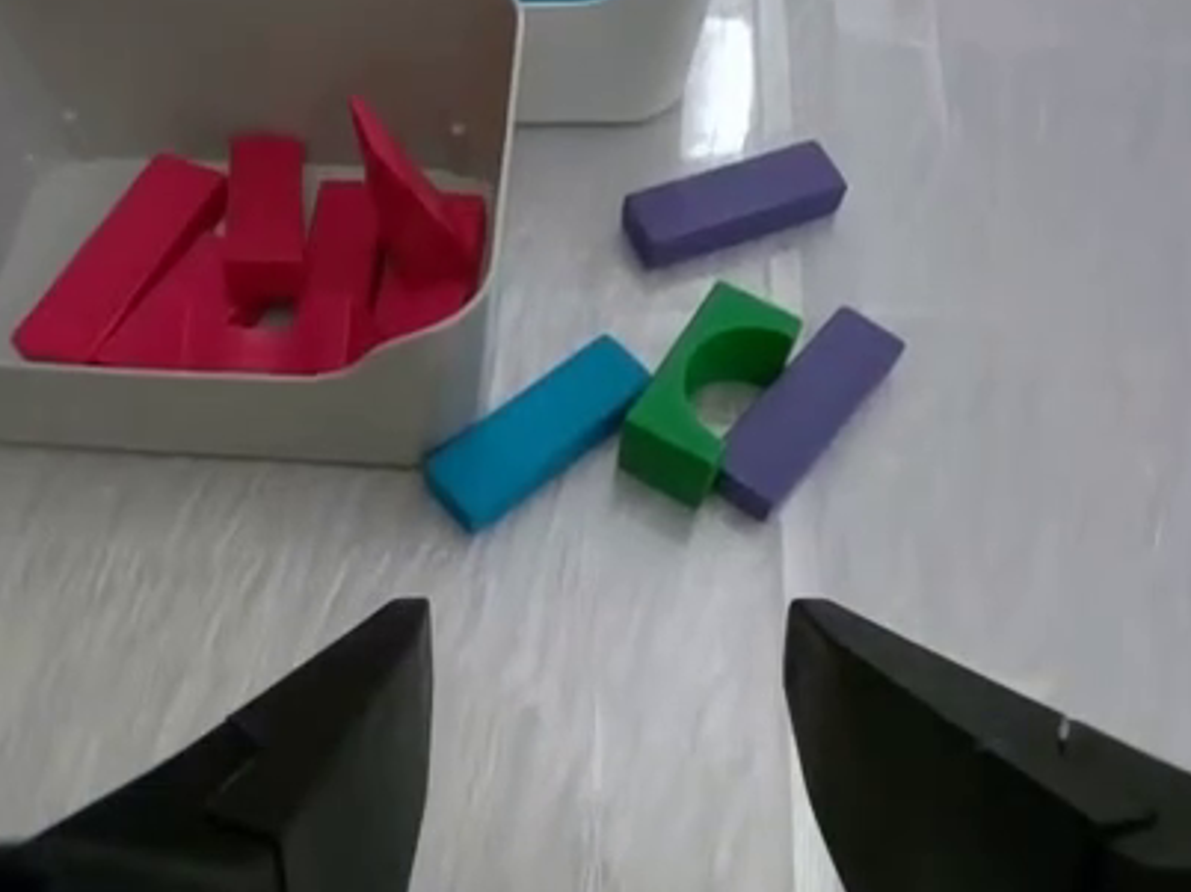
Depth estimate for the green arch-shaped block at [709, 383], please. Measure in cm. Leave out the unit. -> 31.8
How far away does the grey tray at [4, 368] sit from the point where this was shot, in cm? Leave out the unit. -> 26.5
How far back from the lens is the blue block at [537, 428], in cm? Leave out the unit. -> 29.8
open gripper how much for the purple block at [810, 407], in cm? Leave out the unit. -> 2.5
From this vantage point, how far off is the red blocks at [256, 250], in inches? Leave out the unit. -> 12.4
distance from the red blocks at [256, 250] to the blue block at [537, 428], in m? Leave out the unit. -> 0.110
